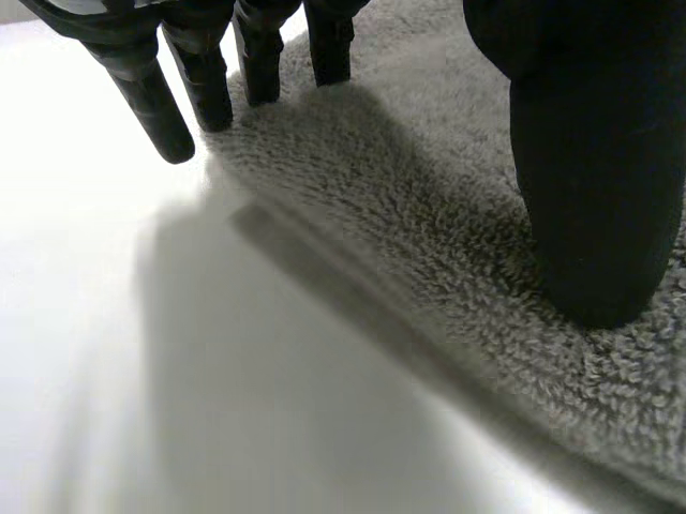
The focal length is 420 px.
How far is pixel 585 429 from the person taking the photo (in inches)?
4.92
